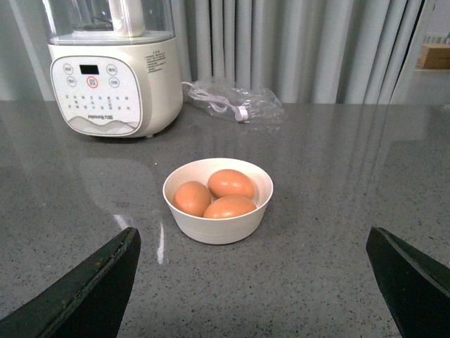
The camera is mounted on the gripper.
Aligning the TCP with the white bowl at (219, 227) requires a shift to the left.
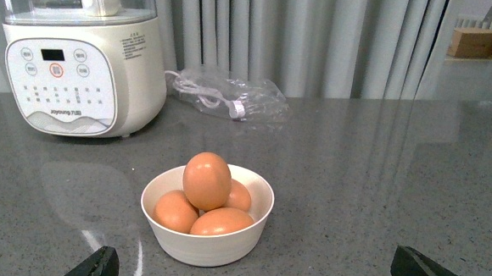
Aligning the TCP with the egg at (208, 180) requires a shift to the left.
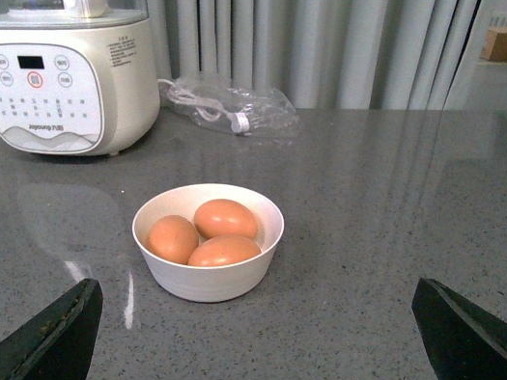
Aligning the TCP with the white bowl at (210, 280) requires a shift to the left.
